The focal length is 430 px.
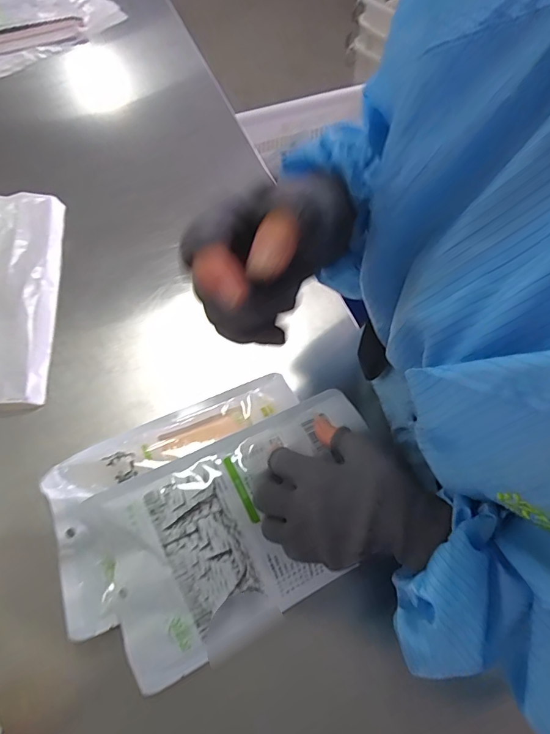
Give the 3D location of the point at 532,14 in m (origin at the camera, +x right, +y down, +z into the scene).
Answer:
(0.106, -0.145, 0.179)

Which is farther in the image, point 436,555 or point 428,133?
point 436,555

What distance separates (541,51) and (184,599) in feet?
1.288

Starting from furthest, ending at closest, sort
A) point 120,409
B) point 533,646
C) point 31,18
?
point 31,18 > point 120,409 > point 533,646

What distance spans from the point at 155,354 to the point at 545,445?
398 millimetres

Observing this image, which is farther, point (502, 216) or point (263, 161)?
point (263, 161)

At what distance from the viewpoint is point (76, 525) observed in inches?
14.47

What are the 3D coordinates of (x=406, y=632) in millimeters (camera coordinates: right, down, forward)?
(93, 186, 305)

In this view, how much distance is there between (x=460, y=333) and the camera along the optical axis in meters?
0.239

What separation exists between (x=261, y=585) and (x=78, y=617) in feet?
0.486

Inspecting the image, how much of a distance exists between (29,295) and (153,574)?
1.138ft

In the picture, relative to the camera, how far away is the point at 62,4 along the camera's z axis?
2.680ft

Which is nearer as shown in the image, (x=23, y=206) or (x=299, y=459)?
(x=299, y=459)

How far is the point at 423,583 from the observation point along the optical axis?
274 mm

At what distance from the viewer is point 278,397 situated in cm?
45.3

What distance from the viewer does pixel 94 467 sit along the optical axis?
0.393 m

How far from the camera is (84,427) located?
44.4 centimetres

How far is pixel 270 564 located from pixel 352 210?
281mm

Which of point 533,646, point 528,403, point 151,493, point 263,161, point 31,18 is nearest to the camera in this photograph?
point 528,403

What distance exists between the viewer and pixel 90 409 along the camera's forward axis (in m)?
0.453

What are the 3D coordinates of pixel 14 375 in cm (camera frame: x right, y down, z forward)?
(-27.2, 0.9, 45.3)

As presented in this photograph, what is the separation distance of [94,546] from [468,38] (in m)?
0.424

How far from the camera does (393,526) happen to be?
0.308 metres
